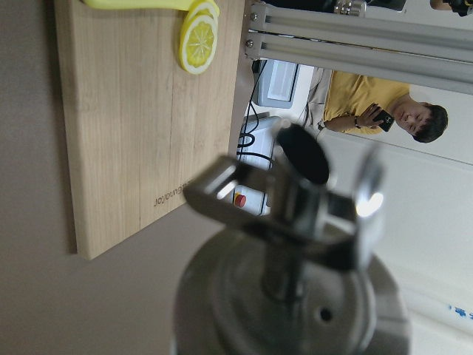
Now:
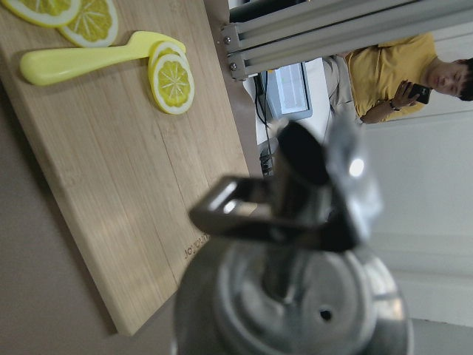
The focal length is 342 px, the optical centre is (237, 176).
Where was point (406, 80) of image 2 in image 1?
[376, 103]
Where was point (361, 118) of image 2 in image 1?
[325, 123]
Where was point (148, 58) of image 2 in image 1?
[186, 12]
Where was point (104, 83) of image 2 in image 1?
[143, 23]
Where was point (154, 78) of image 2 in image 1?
[186, 33]
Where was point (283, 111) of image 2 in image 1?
[269, 95]
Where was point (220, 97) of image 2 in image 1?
[230, 69]
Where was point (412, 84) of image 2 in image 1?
[380, 109]
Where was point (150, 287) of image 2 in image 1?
[119, 222]
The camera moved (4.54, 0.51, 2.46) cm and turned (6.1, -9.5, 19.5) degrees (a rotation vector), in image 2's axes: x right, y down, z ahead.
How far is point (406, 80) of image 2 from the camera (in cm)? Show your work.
Match in image 1: (376, 103)
Lens distortion: small
Without the rotation = (376, 103) rotated by (-6.1, 9.5, -19.5) degrees = (413, 82)
Shift in x = 413 - 406 = 7 px, too small to triangulate
Depth: about 178.2 cm
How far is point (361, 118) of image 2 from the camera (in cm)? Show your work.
Match in image 1: (325, 123)
Lens distortion: small
Without the rotation = (325, 123) rotated by (-6.1, 9.5, -19.5) degrees = (368, 120)
Shift in x = 368 - 361 = 7 px, too small to triangulate
Depth: about 194.2 cm
